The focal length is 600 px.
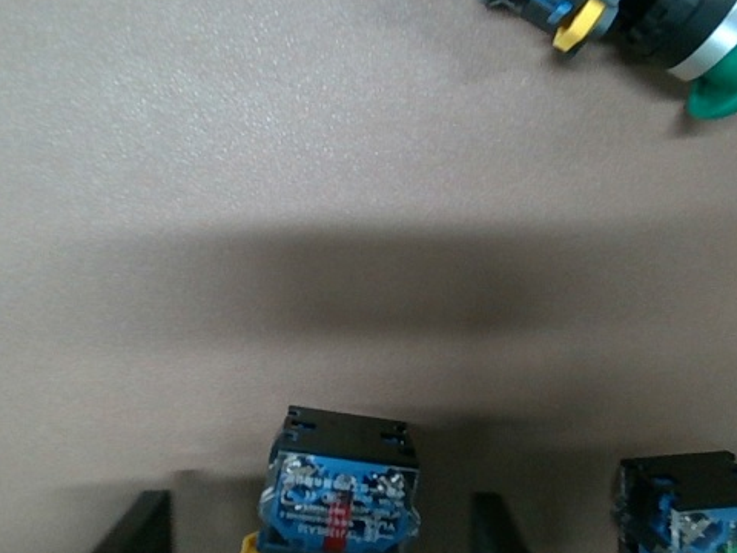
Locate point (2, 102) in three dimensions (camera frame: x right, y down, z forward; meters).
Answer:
(-0.088, -0.042, 0.142)

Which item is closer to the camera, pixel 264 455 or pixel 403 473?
pixel 403 473

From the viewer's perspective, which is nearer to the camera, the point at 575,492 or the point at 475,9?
the point at 475,9

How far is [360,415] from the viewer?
0.159 meters

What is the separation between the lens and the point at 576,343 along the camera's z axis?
161 millimetres

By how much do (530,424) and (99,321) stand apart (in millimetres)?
118

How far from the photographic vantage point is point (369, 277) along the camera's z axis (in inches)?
6.07

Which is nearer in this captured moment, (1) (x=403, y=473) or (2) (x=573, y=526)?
(1) (x=403, y=473)

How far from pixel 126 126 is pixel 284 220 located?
0.044 m

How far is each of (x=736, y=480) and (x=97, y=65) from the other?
0.190 metres

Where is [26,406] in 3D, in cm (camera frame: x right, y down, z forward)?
(-9.0, 3.4, 15.3)

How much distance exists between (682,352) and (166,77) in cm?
15.3

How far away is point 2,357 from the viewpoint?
0.494 feet

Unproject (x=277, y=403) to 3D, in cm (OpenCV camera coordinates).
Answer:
(-2.4, 3.4, 15.7)

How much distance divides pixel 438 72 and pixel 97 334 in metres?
0.109

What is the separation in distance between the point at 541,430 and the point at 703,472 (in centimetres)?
4.3

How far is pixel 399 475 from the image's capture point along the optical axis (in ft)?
0.443

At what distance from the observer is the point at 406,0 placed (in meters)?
0.145

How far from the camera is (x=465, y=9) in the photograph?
0.146 meters

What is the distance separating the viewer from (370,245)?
15.3 centimetres

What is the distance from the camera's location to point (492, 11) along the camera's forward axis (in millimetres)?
147
